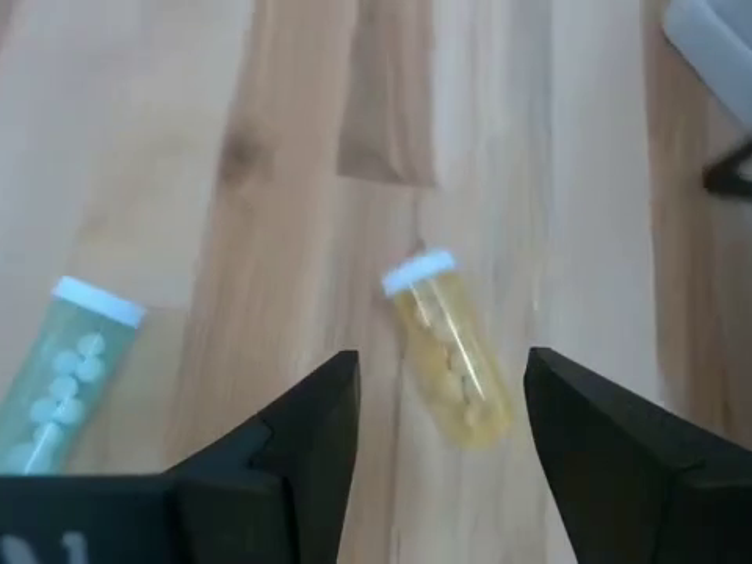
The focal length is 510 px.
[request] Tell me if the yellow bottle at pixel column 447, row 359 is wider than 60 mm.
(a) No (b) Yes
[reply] (a) No
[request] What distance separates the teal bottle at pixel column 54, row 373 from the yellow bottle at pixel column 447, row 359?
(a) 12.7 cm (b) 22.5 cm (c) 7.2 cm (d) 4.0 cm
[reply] (a) 12.7 cm
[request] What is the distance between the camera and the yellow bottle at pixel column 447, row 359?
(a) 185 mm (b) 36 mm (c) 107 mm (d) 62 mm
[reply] (a) 185 mm
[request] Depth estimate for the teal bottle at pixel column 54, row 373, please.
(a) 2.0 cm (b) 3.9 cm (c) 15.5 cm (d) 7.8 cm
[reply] (c) 15.5 cm
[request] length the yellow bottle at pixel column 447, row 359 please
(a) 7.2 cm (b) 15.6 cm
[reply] (a) 7.2 cm
